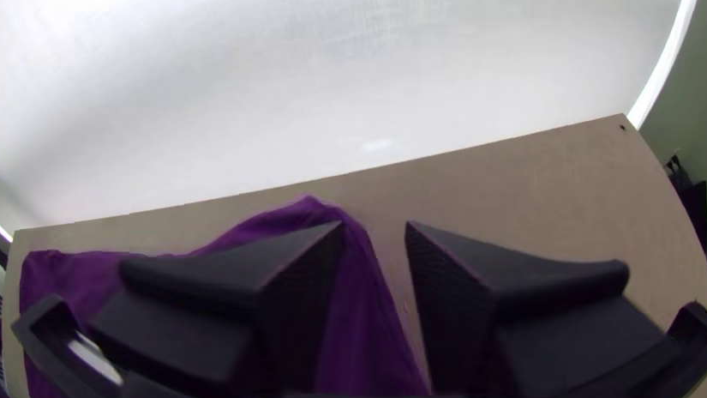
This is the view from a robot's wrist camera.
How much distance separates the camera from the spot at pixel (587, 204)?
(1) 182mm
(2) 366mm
1
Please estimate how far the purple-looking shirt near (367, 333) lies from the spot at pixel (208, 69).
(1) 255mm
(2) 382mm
1
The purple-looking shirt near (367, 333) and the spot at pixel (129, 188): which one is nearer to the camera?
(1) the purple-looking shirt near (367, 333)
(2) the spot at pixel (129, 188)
1
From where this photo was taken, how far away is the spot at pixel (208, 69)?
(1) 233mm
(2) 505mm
1
